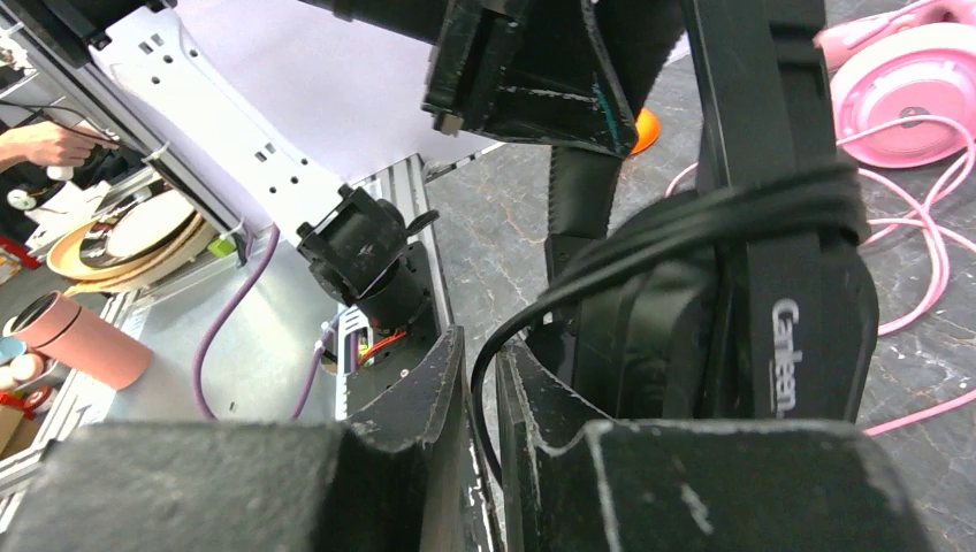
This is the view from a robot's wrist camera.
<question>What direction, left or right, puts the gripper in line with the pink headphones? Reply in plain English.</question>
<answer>Pretty sure it's right.</answer>
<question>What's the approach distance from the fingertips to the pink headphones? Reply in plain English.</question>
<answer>26.4 cm ahead.</answer>
